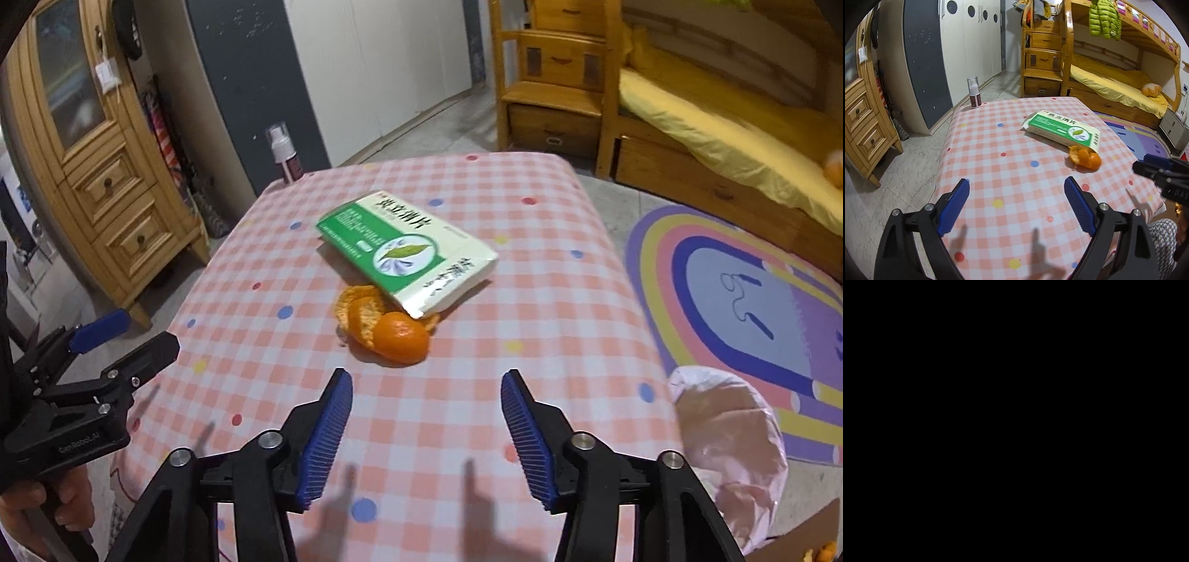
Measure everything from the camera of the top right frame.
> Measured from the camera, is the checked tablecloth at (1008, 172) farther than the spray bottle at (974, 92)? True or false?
false
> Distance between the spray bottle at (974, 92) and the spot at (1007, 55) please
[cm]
255.4cm
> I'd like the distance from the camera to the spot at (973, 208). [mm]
171mm
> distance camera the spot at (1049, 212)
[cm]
16.7cm
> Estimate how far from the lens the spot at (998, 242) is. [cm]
13.6cm
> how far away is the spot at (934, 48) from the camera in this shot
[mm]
682mm
